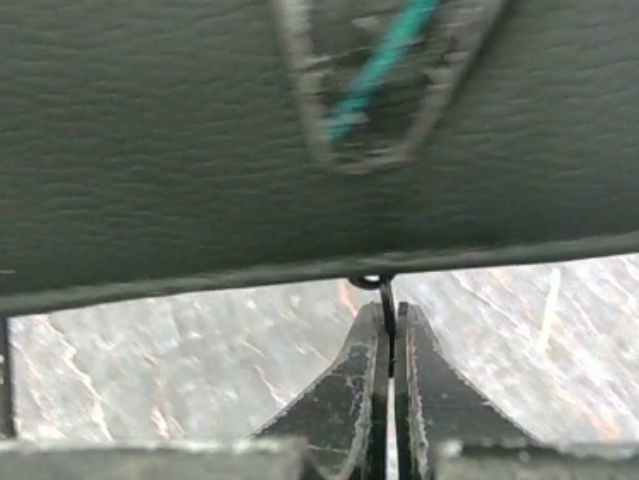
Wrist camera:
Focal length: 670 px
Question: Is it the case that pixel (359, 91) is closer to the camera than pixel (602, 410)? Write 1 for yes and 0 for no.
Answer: 1

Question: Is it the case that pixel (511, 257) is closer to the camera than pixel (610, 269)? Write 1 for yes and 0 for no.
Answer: 1

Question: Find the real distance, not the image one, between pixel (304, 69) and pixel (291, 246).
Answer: 0.030 m.

